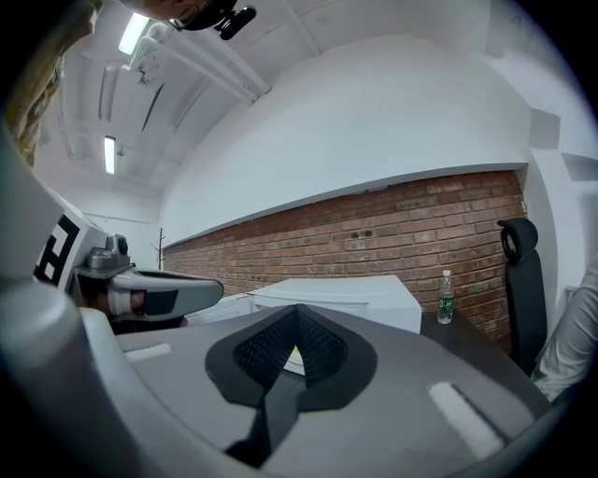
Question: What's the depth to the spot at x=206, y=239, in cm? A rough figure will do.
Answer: approx. 155 cm

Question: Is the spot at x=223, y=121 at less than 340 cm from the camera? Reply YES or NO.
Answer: YES

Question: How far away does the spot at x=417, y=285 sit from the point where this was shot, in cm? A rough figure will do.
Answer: approx. 55 cm

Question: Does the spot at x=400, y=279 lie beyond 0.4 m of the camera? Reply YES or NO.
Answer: YES

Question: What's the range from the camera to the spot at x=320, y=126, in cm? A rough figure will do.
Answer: approx. 73 cm

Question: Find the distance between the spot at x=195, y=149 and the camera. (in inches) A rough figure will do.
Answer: approx. 74 in

